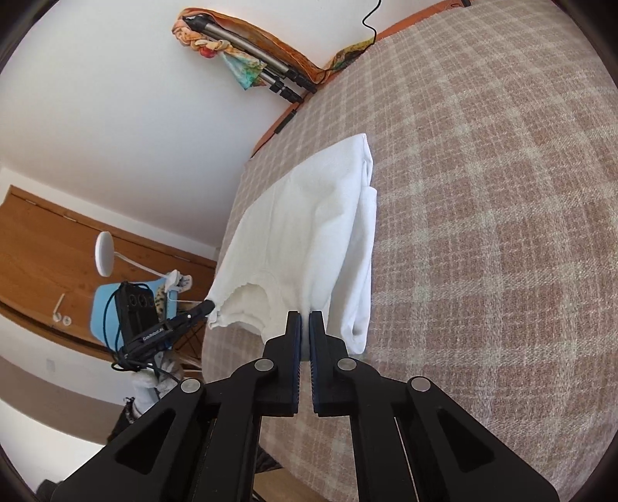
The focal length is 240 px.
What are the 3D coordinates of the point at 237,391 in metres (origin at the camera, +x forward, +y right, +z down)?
(0.065, -0.021, 0.043)

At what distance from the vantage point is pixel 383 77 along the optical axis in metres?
0.227

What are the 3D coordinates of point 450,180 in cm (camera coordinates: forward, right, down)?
(13.4, 9.9, -5.1)

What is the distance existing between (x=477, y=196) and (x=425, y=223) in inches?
1.61

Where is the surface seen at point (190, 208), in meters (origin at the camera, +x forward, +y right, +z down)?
(1.152, -0.600, -0.245)

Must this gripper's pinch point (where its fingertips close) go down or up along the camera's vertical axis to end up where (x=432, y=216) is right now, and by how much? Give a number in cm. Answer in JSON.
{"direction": "up", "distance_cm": 6.2}

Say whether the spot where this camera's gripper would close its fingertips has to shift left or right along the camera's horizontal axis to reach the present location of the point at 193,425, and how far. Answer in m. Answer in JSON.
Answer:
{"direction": "left", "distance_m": 0.033}

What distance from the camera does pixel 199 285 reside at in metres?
1.548

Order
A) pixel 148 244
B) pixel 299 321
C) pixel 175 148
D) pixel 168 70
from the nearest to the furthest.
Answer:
pixel 299 321 → pixel 168 70 → pixel 175 148 → pixel 148 244

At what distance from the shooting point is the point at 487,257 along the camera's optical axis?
0.338 ft

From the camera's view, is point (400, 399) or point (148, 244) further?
point (148, 244)

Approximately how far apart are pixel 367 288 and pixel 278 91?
0.465m

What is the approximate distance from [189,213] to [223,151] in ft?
2.109

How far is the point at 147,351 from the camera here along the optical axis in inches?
10.21

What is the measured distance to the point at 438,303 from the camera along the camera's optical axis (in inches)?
4.76

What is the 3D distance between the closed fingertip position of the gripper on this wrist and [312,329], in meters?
0.024

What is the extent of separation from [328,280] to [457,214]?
0.092m

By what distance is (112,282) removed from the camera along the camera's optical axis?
110.7 cm

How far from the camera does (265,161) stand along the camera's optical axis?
0.479 m

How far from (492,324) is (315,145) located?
0.984ft

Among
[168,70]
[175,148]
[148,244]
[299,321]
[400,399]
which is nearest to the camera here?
[400,399]

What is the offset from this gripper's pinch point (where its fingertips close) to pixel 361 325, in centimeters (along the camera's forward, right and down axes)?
(2.5, 3.8, 1.1)

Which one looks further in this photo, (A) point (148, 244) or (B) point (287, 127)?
(A) point (148, 244)

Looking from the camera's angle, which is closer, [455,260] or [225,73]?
[455,260]

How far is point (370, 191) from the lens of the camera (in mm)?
179

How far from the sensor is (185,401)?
5.7cm

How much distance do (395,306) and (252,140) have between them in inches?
26.17
